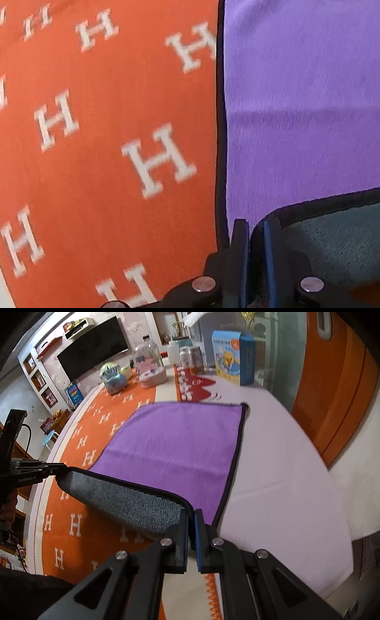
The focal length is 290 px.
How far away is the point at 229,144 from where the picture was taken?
0.698 ft

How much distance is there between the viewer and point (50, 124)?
256mm

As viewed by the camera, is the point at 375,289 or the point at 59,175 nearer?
the point at 375,289

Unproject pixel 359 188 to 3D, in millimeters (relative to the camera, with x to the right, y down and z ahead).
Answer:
(122, 26, 183)

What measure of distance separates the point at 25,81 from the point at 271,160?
0.904 feet

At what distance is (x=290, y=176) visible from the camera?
19.6 centimetres

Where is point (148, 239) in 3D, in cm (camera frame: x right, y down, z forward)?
(-3.2, 6.2, 20.5)

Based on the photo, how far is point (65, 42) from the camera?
0.956 feet

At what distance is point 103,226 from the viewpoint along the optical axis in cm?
21.4

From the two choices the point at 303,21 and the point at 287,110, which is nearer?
the point at 287,110

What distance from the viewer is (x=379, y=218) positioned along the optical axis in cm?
11.6

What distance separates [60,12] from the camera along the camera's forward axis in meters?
0.316

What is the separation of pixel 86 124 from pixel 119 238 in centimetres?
10.4

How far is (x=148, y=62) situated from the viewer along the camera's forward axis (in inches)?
10.15

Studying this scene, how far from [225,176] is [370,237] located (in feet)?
0.365

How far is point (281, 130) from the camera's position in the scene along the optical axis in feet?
0.685

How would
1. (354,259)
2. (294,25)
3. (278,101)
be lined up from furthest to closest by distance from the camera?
(294,25), (278,101), (354,259)

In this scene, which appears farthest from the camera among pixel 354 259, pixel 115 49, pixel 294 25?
pixel 115 49

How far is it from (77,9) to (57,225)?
9.97 inches

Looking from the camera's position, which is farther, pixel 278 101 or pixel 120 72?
pixel 120 72

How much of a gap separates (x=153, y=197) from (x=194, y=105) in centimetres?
8.0

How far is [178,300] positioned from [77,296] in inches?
6.79

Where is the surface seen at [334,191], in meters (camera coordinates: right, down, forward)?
(0.102, 0.027, 0.187)
